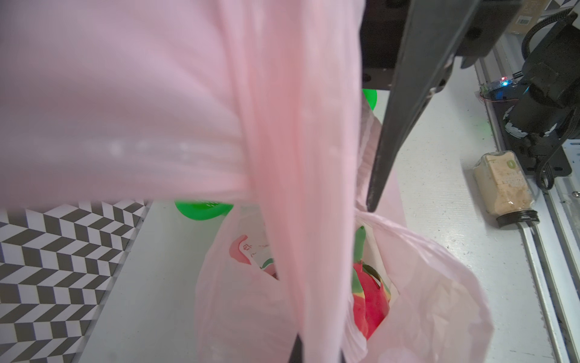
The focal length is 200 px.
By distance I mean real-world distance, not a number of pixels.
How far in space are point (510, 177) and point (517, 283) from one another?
14.0 centimetres

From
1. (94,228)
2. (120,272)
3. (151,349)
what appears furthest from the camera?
(120,272)

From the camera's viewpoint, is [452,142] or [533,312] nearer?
[533,312]

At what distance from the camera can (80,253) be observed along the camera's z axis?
1.254 feet

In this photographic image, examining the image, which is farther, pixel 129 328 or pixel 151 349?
pixel 129 328

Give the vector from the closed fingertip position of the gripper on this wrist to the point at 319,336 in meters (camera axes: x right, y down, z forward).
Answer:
(0.003, -0.006, -0.024)

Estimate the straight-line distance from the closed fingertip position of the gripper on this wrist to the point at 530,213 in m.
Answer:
0.345

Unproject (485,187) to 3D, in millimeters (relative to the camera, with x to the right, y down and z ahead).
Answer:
(272, -19, 320)

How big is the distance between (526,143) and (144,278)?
2.396 feet

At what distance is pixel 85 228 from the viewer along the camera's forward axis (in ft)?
1.274

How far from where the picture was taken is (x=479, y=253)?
30.0 cm

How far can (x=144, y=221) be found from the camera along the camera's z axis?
0.453 m

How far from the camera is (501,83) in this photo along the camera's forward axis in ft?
1.296

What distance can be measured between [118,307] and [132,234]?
14.7 centimetres

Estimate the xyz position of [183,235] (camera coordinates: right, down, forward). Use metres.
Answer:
(-0.267, 0.072, 0.418)

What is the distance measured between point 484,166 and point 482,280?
163mm

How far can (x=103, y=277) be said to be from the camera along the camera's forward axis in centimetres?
41.5

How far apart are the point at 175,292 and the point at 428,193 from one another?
1.586 feet

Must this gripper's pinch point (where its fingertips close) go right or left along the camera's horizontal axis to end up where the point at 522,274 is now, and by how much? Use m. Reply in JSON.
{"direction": "right", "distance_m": 0.291}

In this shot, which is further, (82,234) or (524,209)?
(82,234)

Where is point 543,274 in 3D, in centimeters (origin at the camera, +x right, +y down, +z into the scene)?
(31.6, 9.5, 27.7)

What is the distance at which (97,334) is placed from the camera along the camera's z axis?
372mm

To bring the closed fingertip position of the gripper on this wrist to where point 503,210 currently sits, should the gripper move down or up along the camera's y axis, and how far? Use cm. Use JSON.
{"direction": "up", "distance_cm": 3.8}

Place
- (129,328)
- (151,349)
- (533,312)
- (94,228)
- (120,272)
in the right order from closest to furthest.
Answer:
(533,312) → (151,349) → (129,328) → (94,228) → (120,272)

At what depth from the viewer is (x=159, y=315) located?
36.1 centimetres

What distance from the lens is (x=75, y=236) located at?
0.375 metres

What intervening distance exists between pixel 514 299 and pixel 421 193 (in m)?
0.177
